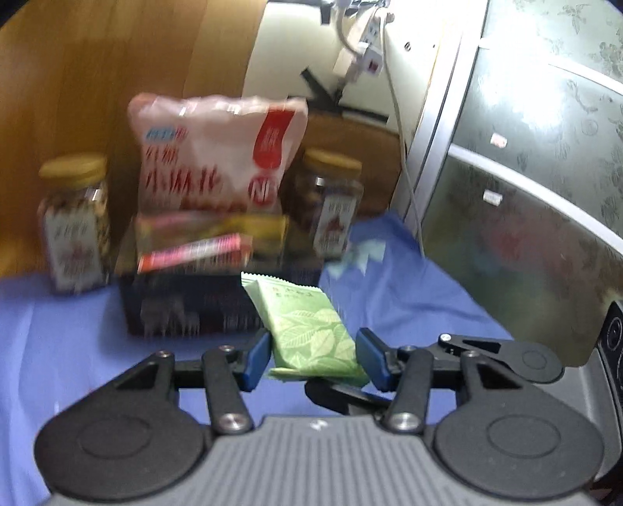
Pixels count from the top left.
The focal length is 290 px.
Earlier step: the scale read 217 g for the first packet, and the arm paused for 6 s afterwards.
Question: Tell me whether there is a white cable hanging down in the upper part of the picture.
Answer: Yes, a white cable hangs down there.

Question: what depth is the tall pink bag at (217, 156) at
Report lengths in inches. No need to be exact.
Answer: 12 inches.

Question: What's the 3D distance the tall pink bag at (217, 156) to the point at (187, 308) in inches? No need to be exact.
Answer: 7 inches.

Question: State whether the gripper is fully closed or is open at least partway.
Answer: The gripper is open partway, with its fingers apart around a green packet.

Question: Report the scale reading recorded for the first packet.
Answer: 217 g

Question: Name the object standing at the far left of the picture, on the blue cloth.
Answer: a jar with a yellow lid

